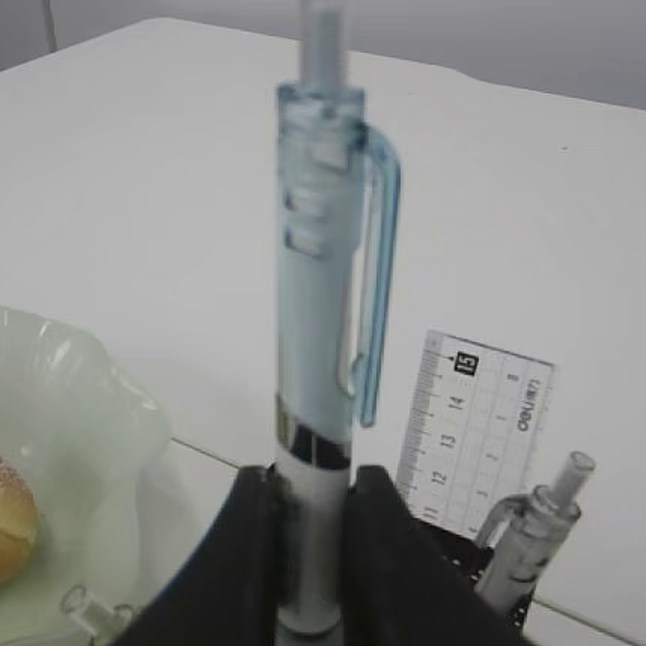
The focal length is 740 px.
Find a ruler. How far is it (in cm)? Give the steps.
Location: (481, 395)
Edges: (409, 423), (530, 454)
Apparent span = √((530 - 409)² + (454 - 423)²) = 125 px
Real span ≈ 2.8 cm
Distance from the camera = focal length × real span / apparent span = 740 × 2.8 / 125 = 16.6 cm
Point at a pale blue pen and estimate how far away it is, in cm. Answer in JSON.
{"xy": [330, 154], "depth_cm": 8.7}
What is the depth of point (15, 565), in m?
0.27
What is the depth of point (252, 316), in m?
0.44
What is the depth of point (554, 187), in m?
0.58
